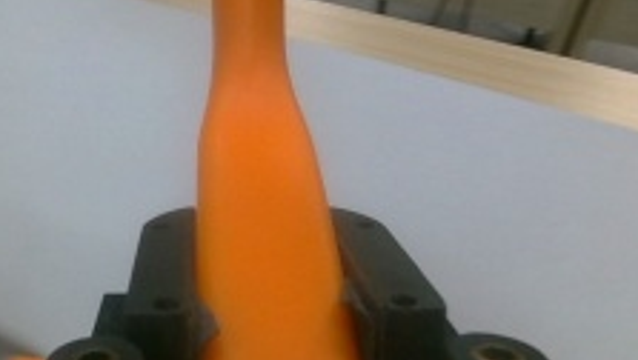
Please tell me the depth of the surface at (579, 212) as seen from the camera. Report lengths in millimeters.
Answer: 261 mm
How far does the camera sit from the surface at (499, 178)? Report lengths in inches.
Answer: 10.8 in
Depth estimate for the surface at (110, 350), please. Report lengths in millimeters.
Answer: 69 mm
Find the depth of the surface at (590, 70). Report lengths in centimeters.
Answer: 40.1 cm
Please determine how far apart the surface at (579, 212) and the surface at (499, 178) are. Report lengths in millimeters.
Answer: 32 mm
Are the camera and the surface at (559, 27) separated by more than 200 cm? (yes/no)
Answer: no
